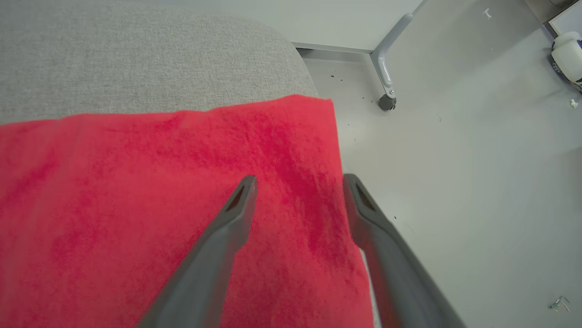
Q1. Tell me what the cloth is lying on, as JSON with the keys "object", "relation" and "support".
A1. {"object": "cloth", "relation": "on", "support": "grey textured surface"}

Q2. distance camera the spot at column 196, row 94
No need to be exact. Answer in a sentence.
A2. The depth is 8 inches.

Q3. how far away is the spot at column 394, row 201 from the camera in this shot
No need to be exact. Answer in a sentence.
A3. It's roughly 28 inches from the lens.

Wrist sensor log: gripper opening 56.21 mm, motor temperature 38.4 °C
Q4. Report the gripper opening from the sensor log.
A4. The gripper opening is 56.21 mm.

Q5. In terms of distance from the camera, by what margin does the small caster wheel at column 386, row 104 exceed the spot at column 377, row 18? No need to be exact. Answer in a sentence.
A5. Depth difference is 5 inches.

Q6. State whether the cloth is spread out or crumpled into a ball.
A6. Spread out

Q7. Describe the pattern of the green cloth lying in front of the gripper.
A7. The cloth is plain red, not green.

